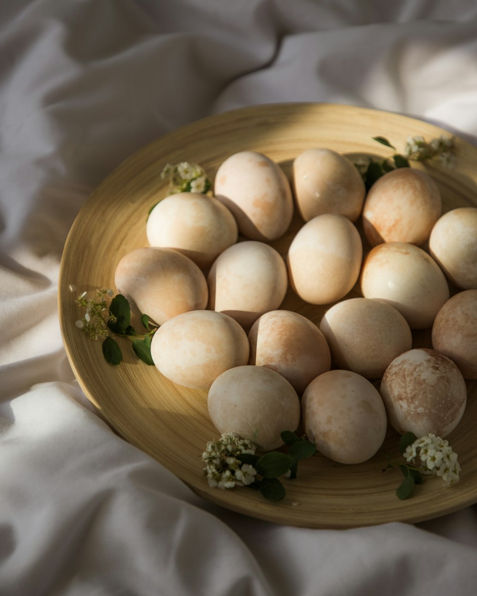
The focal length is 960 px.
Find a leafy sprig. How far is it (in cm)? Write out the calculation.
Position in the image: (253, 466)
Edge pixels: (204, 467), (314, 454)
Apparent span = sqrt((314 - 204)^2 + (467 - 454)^2) = 111 px
Physical span ≈ 6.2 cm
Distance from the camera = focal length * physical span / apparent span = 960 * 6.2 / 111 = 53.6 cm
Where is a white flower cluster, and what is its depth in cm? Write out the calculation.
Position in the image: (228, 462)
Edge pixels: (227, 488), (229, 433)
Apparent span = sqrt((229 - 227)^2 + (488 - 433)^2) = 55 px
Physical span ≈ 3.1 cm
Distance from the camera = focal length * physical span / apparent span = 960 * 3.1 / 55 = 54.1 cm
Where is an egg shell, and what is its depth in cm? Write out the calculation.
Position in the image: (198, 347)
Edge pixels: (152, 355), (247, 339)
Apparent span = sqrt((247 - 152)^2 + (355 - 339)^2) = 96 px
Physical span ≈ 5.8 cm
Distance from the camera = focal length * physical span / apparent span = 960 * 5.8 / 96 = 58.0 cm
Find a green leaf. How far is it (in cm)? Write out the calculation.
Position in the image: (274, 465)
Edge pixels: (255, 468), (293, 460)
Apparent span = sqrt((293 - 255)^2 + (468 - 460)^2) = 39 px
Physical span ≈ 2.1 cm
Distance from the camera = focal length * physical span / apparent span = 960 * 2.1 / 39 = 51.7 cm
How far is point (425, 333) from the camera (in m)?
0.63
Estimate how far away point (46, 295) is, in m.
0.65
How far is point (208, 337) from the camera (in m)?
0.57
